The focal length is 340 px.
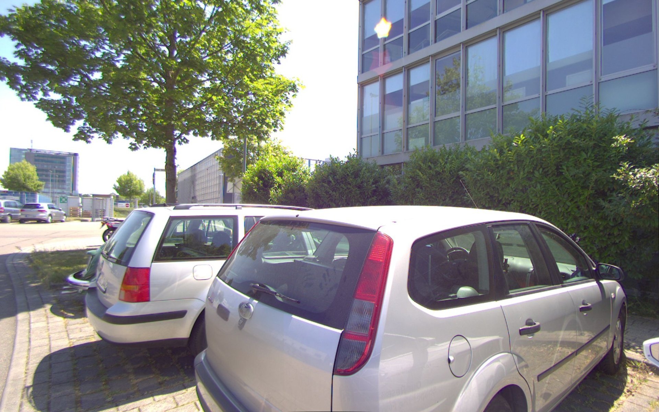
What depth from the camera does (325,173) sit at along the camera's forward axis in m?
10.4

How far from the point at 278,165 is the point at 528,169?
9.52m

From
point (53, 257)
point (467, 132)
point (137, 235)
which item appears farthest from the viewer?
point (467, 132)

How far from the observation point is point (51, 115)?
29.5 feet

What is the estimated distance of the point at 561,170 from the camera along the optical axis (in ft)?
18.5

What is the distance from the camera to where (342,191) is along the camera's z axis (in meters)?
9.72

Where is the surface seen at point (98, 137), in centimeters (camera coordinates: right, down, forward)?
(-680, -200, 984)

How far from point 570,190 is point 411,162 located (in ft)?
13.5

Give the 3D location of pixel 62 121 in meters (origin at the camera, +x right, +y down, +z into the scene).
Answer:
(-7.34, -2.29, 9.21)

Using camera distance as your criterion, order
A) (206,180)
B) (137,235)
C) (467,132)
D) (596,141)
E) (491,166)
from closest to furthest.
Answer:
1. (137,235)
2. (596,141)
3. (491,166)
4. (467,132)
5. (206,180)

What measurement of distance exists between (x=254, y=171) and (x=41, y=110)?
21.9 ft

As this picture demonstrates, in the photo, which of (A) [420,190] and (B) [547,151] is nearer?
(B) [547,151]

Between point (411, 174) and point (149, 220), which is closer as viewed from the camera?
point (149, 220)

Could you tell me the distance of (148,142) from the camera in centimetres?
928

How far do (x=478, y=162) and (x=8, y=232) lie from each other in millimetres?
20296

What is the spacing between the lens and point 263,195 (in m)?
12.9

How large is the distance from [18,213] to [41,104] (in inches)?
830

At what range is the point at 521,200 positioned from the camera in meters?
6.04

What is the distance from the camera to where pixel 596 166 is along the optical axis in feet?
17.2

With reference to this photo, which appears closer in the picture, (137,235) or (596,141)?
(137,235)

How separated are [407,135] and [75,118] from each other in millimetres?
10944

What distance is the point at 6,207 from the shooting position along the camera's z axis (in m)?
23.8

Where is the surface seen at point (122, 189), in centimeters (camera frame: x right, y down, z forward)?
(-4652, -420, 7514)
